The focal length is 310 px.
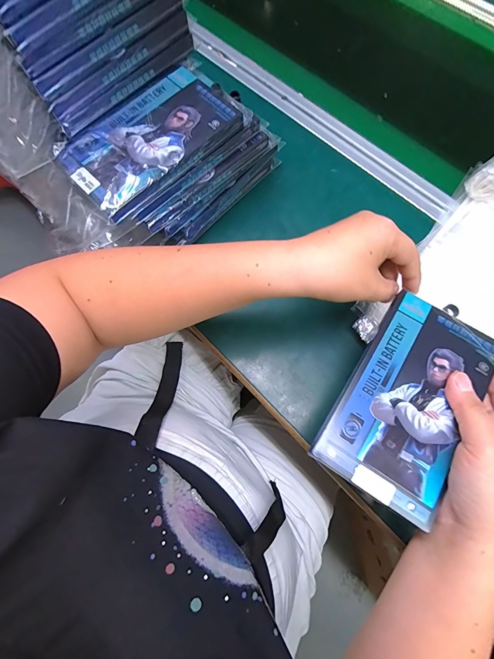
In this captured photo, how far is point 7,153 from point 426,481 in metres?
0.445

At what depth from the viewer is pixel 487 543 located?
7.91 inches

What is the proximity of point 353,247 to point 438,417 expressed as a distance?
0.148 m

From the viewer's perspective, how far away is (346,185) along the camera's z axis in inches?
15.97

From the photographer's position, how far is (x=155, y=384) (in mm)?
427

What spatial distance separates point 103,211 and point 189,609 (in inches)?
11.39

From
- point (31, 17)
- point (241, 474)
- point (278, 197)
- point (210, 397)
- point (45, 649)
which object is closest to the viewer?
point (45, 649)

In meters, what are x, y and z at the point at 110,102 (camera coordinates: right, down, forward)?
(-0.132, -0.219, 0.303)

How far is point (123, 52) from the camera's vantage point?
288 millimetres

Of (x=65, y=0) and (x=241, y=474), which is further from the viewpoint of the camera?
(x=241, y=474)

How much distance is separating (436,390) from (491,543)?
0.101 meters

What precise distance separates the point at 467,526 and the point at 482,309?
8.78 inches

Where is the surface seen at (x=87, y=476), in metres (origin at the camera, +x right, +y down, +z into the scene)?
(-0.088, 0.081, 0.173)

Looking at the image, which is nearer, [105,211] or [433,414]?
[433,414]

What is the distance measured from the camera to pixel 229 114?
30.7cm

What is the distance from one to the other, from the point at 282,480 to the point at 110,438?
0.954 feet

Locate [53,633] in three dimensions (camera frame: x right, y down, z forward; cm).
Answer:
(-8.6, 13.6, 14.1)

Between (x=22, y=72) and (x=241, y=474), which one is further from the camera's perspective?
(x=241, y=474)

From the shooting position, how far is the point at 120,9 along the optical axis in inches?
10.50

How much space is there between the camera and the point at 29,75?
252mm

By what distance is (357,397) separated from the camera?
0.248m

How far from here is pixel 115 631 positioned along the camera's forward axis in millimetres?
154

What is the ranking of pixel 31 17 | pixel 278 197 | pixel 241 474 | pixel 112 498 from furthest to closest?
pixel 278 197 > pixel 241 474 > pixel 31 17 > pixel 112 498
